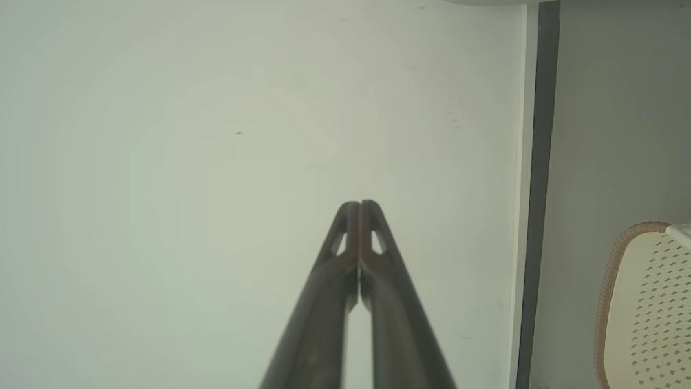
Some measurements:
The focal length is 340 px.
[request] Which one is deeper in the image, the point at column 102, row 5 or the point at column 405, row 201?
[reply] The point at column 405, row 201
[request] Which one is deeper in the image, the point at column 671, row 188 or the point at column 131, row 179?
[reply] The point at column 131, row 179
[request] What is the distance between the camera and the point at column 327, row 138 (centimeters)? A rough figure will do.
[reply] 60 cm
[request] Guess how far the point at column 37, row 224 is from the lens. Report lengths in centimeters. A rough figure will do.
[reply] 60 cm
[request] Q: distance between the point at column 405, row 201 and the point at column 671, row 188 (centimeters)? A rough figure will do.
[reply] 41 cm
